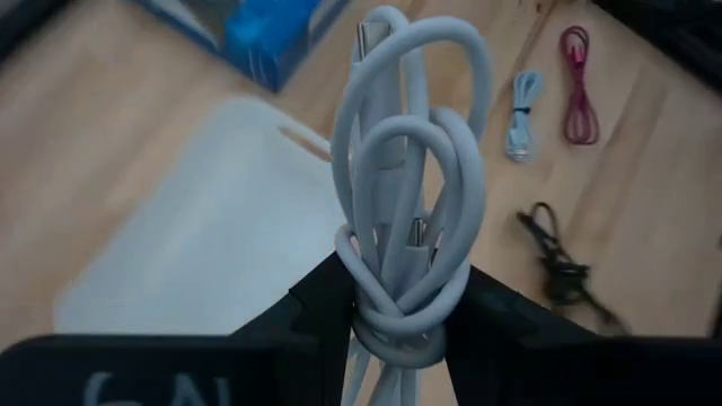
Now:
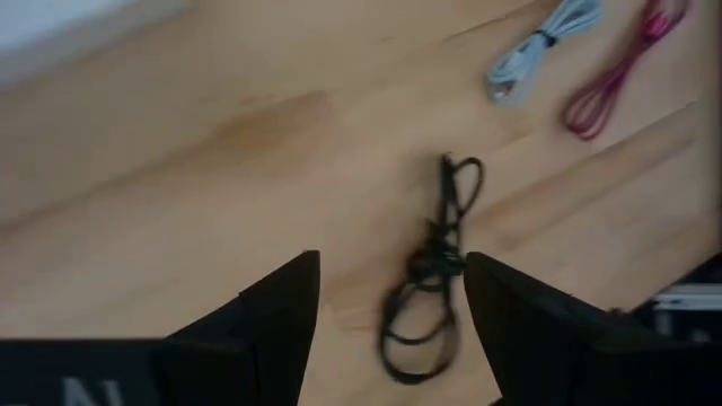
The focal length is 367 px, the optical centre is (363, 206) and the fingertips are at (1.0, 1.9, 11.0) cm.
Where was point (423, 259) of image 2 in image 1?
[555, 285]
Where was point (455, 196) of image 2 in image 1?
[543, 233]
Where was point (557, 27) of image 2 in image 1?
[524, 99]
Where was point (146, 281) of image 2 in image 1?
out of view
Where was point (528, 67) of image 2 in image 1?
[525, 131]
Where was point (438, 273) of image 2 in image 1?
[571, 288]
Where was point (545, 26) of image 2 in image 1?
[516, 104]
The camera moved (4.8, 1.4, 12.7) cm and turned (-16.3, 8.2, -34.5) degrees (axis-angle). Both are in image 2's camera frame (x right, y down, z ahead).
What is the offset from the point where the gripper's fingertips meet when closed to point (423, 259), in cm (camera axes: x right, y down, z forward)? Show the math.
In image 1: (555, 285)
Lens distortion: small, but the parallax is too slight for a reliable depth
Estimated depth ≈ 28.4 cm
Right of the camera = (x − centre x) × depth / focal length = (423 − 363) × 28.4 / 367 = 4.6 cm
Down from the camera = (y − centre y) × depth / focal length = (259 − 206) × 28.4 / 367 = 4.1 cm
Offset = (right, down, depth) − fingertips = (4.6, 4.1, 28.4) − (1.0, 1.9, 11.0) = (3.6, 2.2, 17.4) cm
Between the fingers? no
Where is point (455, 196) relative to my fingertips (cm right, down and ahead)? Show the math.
In image 1: (543, 233)
Lens distortion: small, but the parallax is too slight for a reliable depth
Estimated depth ≈ 27.3 cm
Right of the camera = (x − centre x) × depth / focal length = (455 − 363) × 27.3 / 367 = 6.8 cm
Down from the camera = (y − centre y) × depth / focal length = (196 − 206) × 27.3 / 367 = -0.7 cm
Offset = (right, down, depth) − fingertips = (6.8, -0.7, 27.3) − (1.0, 1.9, 11.0) = (5.8, -2.6, 16.3) cm
Between the fingers? no
